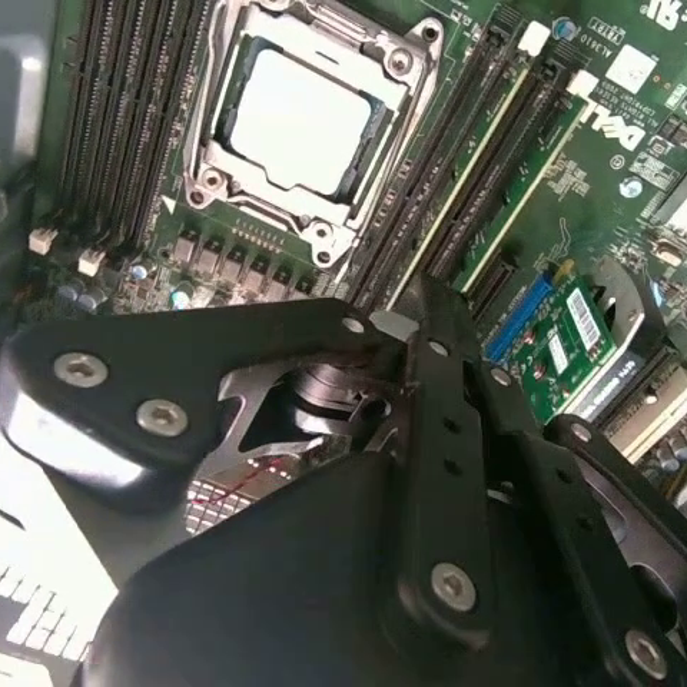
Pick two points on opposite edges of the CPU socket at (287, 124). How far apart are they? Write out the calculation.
Actual span ≈ 7.9 cm
Edges: (194, 105), (406, 149)
Span in the image = √((406 − 194)² + (149 − 105)²) = 217 px
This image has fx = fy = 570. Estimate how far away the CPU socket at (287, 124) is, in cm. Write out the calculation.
Distance from the camera = focal length × actual span ÷ span in the image = 570 × 7.9 ÷ 217 = 20.8 cm
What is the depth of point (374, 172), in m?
0.217
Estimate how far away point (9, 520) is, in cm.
7.6
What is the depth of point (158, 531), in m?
0.073
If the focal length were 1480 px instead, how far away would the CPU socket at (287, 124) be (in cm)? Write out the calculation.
Distance from the camera = focal length × actual span ÷ span in the image = 1480 × 7.9 ÷ 217 = 53.9 cm
